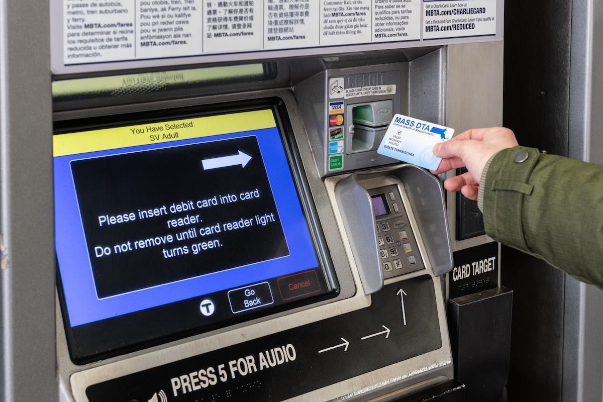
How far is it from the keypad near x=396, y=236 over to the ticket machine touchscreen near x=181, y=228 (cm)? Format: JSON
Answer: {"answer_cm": 27.1}
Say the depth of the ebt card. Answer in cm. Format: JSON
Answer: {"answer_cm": 119.9}
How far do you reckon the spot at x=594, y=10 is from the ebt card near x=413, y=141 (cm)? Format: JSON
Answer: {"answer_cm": 32.1}
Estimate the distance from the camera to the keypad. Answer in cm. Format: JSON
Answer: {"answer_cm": 125.5}
